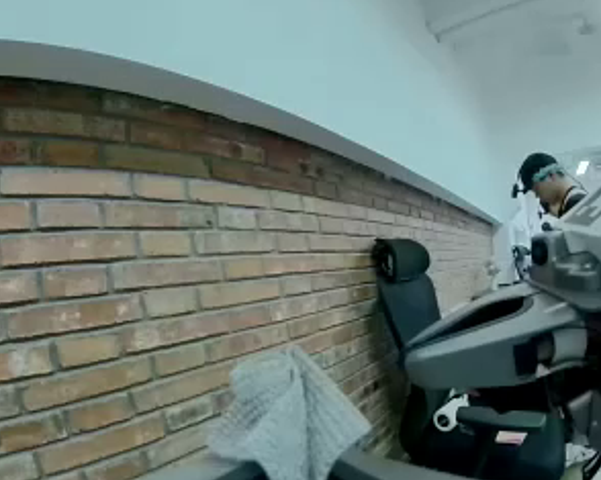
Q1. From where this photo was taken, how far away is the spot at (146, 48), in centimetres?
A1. about 47.2 centimetres

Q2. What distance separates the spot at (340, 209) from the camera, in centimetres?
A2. about 105.4 centimetres

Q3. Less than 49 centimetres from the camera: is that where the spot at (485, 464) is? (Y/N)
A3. N

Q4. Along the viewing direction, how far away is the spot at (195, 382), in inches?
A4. about 22.4 inches

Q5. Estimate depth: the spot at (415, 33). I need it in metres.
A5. about 1.730 metres

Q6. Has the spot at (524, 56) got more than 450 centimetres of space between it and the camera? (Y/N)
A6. N

